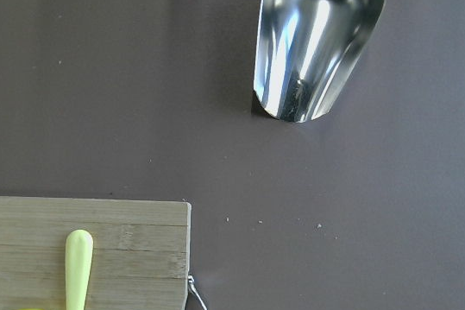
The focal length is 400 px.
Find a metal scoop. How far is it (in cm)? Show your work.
Position in the image: (314, 33)
Opposite edges: (256, 49), (358, 58)
Size in pixels = √((358 − 256)² + (58 − 49)²) = 102 px
Actual size ≈ 8.5 cm
Distance from the camera = focal length × actual size / size in pixels = 400 × 8.5 / 102 = 33.3 cm
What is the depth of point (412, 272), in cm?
34.8
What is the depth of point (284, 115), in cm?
34.9
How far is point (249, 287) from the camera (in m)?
0.352
